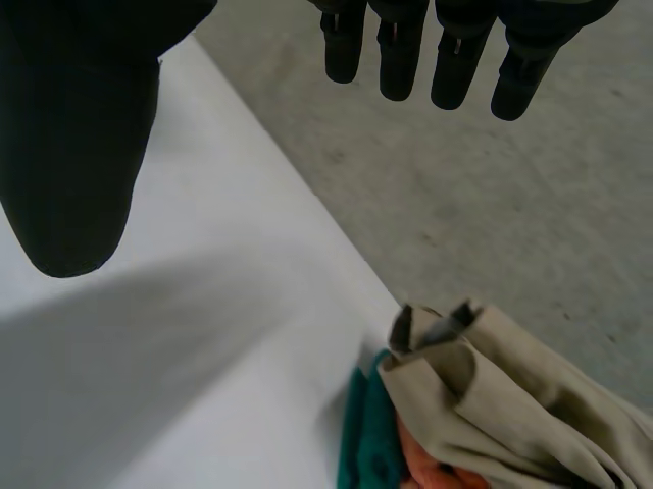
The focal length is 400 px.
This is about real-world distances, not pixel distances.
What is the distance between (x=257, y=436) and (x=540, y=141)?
0.577m

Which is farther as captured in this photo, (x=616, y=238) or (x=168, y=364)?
(x=616, y=238)

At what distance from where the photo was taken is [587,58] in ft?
1.858

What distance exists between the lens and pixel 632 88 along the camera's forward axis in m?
0.559

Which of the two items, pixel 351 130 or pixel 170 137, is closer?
pixel 170 137

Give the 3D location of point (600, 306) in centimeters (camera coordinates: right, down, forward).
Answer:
(43.3, 10.1, 62.1)

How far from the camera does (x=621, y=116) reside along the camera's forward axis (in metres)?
0.568

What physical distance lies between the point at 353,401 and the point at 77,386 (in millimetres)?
238

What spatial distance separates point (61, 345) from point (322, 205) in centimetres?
54.6

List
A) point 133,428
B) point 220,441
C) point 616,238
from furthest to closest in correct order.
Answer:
point 616,238, point 220,441, point 133,428

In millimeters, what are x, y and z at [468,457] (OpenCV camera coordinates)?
(83, 123, 226)

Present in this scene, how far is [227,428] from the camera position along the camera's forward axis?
0.238 meters

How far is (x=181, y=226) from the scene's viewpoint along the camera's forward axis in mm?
324

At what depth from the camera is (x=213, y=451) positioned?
0.221 metres

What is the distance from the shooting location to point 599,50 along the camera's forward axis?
1.840ft

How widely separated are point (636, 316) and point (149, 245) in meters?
0.695

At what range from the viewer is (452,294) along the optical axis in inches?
26.75

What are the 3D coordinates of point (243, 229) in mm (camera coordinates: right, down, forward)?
(-80, -12, 405)

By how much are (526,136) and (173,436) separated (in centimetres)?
61.3

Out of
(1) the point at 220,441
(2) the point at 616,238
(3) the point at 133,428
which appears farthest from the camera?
(2) the point at 616,238

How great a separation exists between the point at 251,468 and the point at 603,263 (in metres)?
0.610

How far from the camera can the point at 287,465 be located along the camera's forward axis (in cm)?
25.8

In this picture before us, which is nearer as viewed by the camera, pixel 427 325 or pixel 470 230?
pixel 427 325
